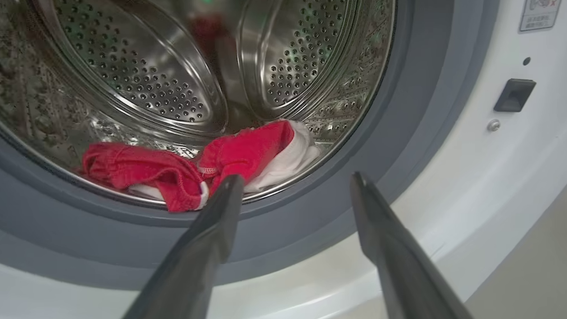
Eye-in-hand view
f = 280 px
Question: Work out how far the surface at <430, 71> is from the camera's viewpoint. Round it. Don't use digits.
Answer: Fifteen centimetres

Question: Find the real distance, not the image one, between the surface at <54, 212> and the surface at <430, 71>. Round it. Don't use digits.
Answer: Twenty-six centimetres

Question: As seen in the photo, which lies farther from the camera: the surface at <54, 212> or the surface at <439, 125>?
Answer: The surface at <54, 212>

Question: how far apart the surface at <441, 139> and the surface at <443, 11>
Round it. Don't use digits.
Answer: Eight centimetres

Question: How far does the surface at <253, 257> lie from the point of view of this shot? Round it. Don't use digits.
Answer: Twenty-one centimetres

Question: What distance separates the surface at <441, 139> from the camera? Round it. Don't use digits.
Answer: Seventeen centimetres

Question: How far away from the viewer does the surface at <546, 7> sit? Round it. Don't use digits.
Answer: Thirteen centimetres

